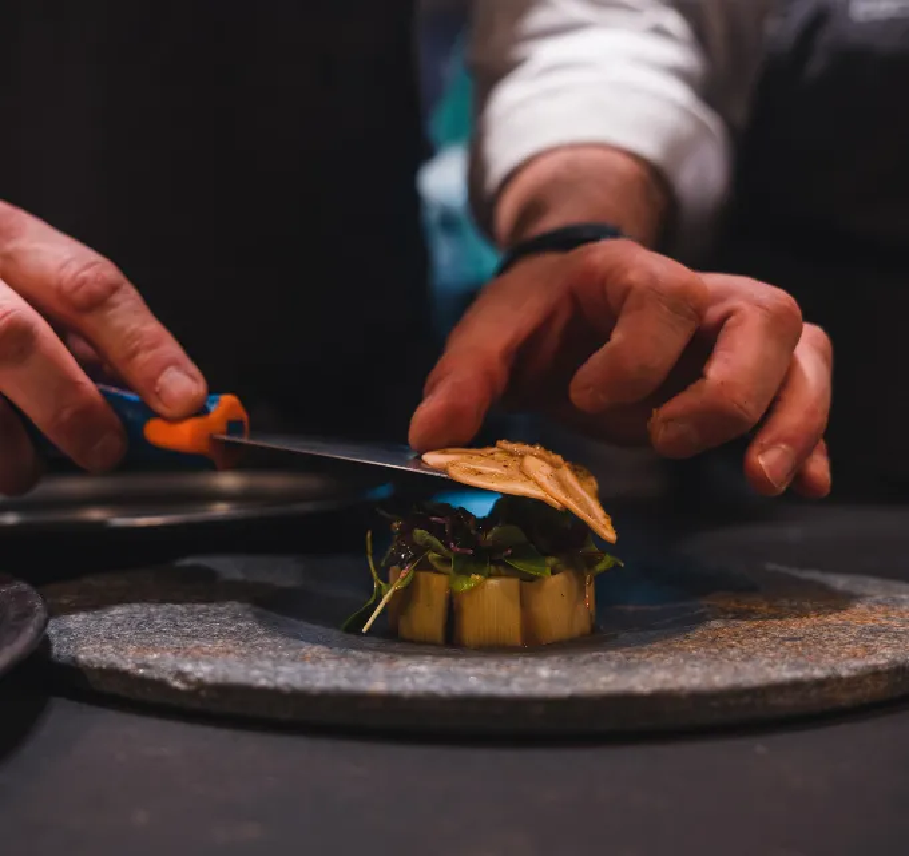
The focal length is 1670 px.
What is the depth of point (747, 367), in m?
0.544
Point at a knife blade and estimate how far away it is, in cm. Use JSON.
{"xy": [338, 452], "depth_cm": 52.0}
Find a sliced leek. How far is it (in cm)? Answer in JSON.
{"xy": [558, 607], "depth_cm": 52.5}
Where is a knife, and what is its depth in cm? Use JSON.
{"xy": [225, 440], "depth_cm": 55.3}
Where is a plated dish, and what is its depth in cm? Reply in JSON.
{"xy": [495, 557], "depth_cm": 53.4}
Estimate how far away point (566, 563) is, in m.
0.541
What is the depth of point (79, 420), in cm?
55.3
